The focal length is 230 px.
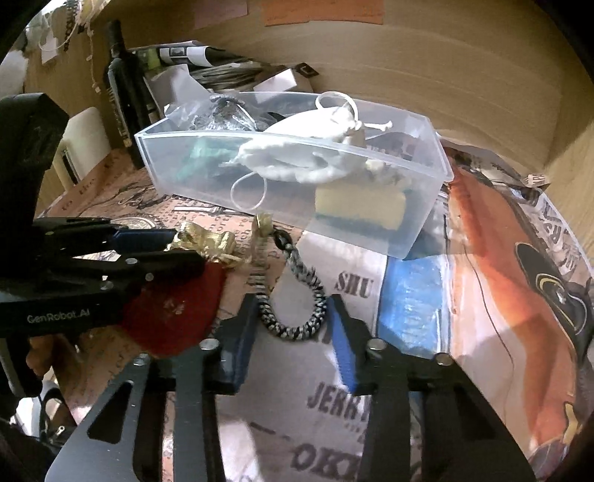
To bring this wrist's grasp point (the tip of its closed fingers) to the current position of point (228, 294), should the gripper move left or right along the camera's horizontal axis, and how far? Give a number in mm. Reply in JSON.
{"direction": "left", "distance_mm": 39}

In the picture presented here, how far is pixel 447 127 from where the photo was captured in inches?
10.28

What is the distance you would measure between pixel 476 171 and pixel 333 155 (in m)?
0.330

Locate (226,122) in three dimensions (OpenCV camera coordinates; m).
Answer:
(-0.060, -0.114, 0.185)

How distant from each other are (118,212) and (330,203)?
0.237 meters

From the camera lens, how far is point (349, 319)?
9.8 centimetres

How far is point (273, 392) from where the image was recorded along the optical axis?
94mm

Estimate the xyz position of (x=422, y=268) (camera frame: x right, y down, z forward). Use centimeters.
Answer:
(9.2, 1.6, 14.2)

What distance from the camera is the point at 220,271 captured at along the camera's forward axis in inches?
5.56

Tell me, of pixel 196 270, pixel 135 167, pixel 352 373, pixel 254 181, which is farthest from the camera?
pixel 135 167

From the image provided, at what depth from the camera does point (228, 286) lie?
13.7cm

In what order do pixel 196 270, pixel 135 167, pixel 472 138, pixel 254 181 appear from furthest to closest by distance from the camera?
1. pixel 135 167
2. pixel 472 138
3. pixel 254 181
4. pixel 196 270

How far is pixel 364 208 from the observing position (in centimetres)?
13.4

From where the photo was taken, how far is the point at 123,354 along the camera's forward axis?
100 millimetres

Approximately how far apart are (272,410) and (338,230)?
0.120 meters

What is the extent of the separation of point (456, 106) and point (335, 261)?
1.053ft

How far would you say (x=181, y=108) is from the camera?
0.630 ft

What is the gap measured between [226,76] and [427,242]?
33.6 cm

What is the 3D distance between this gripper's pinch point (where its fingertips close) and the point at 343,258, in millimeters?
50

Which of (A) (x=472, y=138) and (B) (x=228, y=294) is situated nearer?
(B) (x=228, y=294)

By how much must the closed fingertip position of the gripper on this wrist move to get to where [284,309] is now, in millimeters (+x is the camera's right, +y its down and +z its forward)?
(-5, -1, -3)

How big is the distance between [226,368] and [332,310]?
0.062 metres

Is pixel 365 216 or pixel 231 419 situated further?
pixel 365 216

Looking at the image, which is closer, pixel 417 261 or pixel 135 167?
pixel 417 261

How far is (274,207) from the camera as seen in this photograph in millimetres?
170

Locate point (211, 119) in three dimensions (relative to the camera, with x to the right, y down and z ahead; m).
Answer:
(-0.076, -0.120, 0.184)

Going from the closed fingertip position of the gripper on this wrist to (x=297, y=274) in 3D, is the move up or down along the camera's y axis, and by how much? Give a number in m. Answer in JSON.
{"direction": "up", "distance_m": 0.019}
